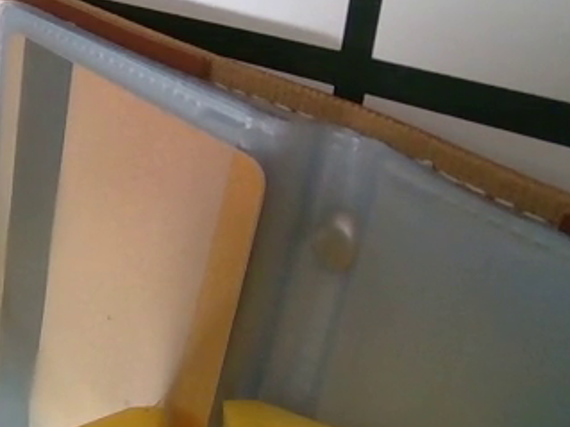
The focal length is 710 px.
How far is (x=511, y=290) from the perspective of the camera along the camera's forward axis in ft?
0.219

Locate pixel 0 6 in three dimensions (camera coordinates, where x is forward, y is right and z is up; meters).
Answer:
(0.107, -0.046, 0.033)

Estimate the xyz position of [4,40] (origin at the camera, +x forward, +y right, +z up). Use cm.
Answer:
(10.5, -4.4, 2.7)

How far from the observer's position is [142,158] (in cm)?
8.7

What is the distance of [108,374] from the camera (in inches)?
3.91

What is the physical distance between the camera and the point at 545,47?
0.068m

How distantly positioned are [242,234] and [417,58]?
26 millimetres

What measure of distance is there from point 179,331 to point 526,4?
0.174 feet

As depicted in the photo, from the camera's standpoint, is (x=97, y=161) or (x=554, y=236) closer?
(x=554, y=236)

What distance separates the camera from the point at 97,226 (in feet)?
0.314

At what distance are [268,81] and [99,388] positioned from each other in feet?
0.169

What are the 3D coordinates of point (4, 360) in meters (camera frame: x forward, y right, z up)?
(0.121, -0.050, -0.026)

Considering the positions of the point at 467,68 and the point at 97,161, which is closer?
the point at 467,68

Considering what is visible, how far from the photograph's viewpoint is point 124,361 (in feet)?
0.317

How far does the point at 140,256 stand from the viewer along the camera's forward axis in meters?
0.091

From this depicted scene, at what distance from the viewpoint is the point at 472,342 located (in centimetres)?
7.0

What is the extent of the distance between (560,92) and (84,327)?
7.0 centimetres

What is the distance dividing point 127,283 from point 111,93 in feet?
0.083

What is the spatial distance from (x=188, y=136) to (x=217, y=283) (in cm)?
1.7

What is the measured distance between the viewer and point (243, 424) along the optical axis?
8.2 cm
